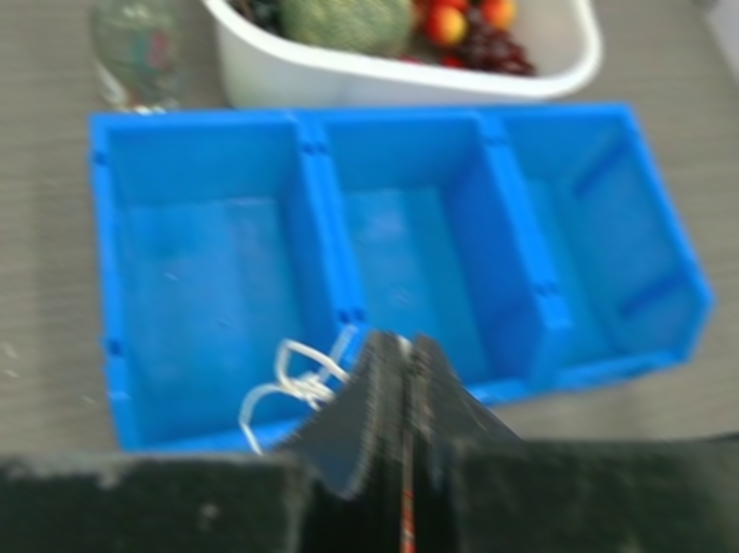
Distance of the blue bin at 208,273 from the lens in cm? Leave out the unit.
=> 53.2
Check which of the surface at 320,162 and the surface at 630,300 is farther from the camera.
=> surface at 630,300
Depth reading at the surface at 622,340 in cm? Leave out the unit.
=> 58.6
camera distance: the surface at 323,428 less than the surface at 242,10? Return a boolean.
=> true
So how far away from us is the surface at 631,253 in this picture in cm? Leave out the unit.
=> 56.9
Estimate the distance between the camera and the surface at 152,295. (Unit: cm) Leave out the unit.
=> 51.4
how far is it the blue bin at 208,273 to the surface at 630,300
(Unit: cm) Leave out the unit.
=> 38.0
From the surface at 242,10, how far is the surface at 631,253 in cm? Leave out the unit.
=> 41.3
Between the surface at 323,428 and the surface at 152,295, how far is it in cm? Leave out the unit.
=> 45.5
